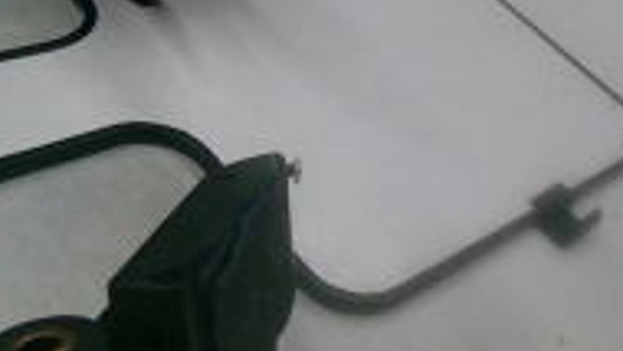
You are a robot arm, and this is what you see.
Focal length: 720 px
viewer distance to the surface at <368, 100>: 23.8 cm
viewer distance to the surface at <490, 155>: 23.0 cm
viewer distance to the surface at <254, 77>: 23.4 cm
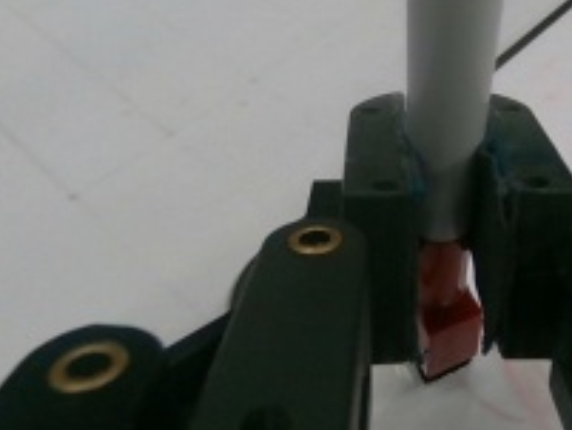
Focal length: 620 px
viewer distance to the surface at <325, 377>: 5.7 cm
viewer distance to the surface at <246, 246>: 15.4 cm
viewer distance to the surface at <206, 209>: 16.3 cm
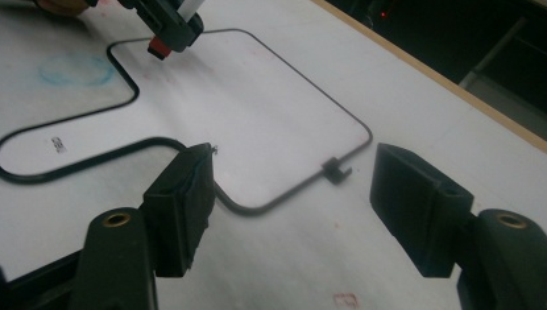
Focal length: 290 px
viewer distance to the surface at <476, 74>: 145.3 cm
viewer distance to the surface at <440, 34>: 156.1 cm
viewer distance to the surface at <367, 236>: 18.8 cm
